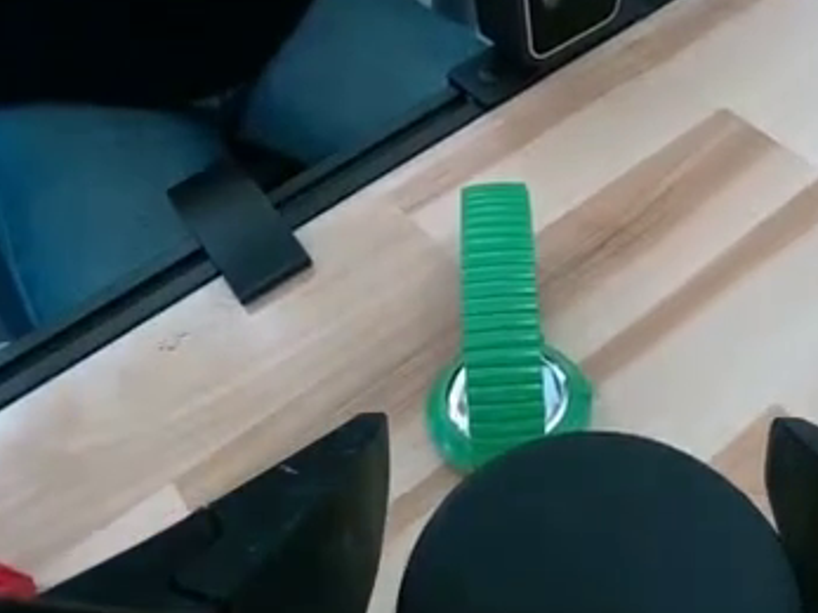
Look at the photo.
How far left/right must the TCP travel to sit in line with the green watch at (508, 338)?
Left: 1.0 centimetres.
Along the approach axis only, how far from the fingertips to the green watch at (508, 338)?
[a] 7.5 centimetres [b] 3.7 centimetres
a
